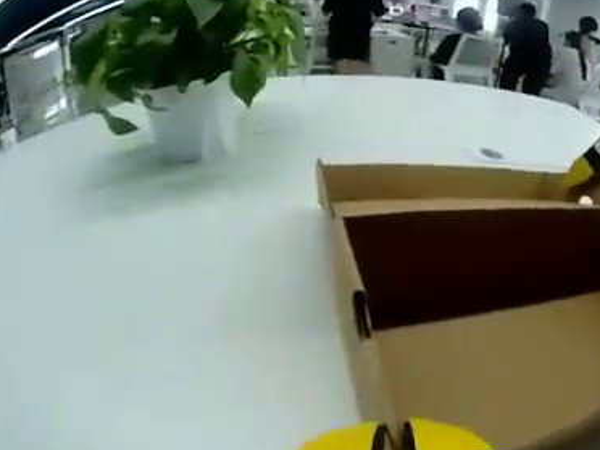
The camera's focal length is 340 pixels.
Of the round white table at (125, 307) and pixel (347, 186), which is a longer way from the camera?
pixel (347, 186)

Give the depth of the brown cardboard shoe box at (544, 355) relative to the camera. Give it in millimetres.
around 197 mm

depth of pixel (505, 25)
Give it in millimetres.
around 2413 mm

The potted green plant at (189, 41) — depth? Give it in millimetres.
around 365 mm

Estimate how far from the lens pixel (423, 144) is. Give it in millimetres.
around 523 mm

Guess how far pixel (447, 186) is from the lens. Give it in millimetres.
around 361 mm

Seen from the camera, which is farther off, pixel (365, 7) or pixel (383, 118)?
pixel (365, 7)

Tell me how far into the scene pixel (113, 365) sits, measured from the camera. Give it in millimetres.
around 233 mm

